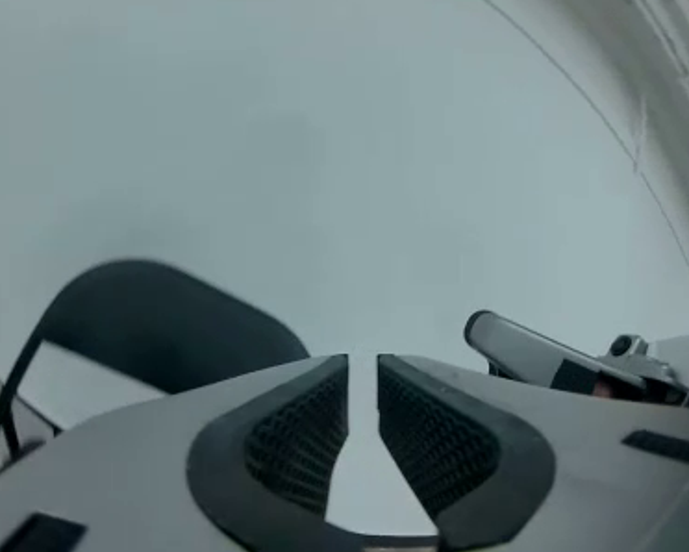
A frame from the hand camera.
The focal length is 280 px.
point (x=350, y=184) camera range (mm) = 733
camera range to point (x=250, y=169) (mm) = 670
depth at point (x=467, y=113) (mm) = 775
deeper object, point (x=243, y=30) vs point (x=458, y=117) = point (x=458, y=117)
Euclidean point (x=467, y=113)–point (x=415, y=0) (mm) = 470
point (x=458, y=117)–point (x=350, y=184) distance (mm) = 442
point (x=391, y=302) camera distance (mm) = 812
